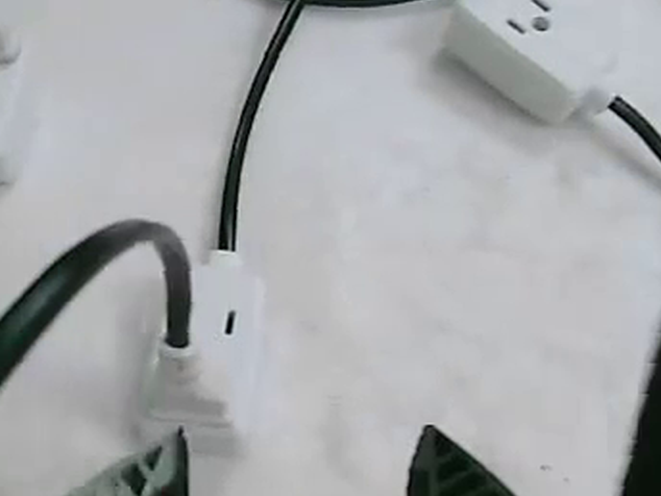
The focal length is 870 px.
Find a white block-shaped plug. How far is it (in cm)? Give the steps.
Pixel: (531, 43)
Edge pixels: (502, 93), (569, 4)
Apparent span = sqrt((569 - 502)^2 + (93 - 4)^2) = 111 px
Actual span ≈ 3.5 cm
Distance from the camera = focal length * actual span / apparent span = 870 * 3.5 / 111 = 27.4 cm
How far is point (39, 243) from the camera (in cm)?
27.2
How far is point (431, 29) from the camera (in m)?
0.30
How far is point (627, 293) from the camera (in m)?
0.26
